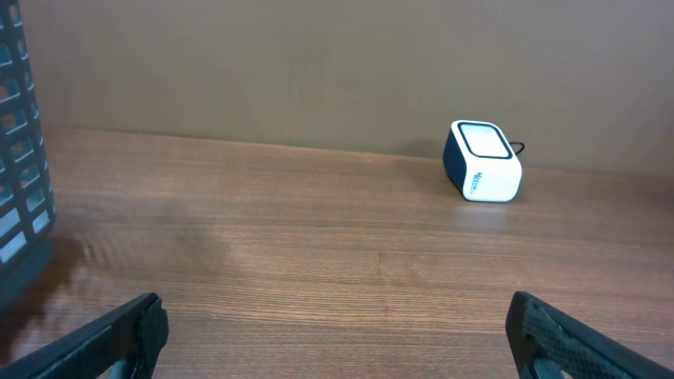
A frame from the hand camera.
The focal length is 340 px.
To center the gripper on the gray basket at <26, 196>, go left or right? -> left
How far must you still advance to be level with the gray basket at <26, 196>, in m? -> 0.176 m
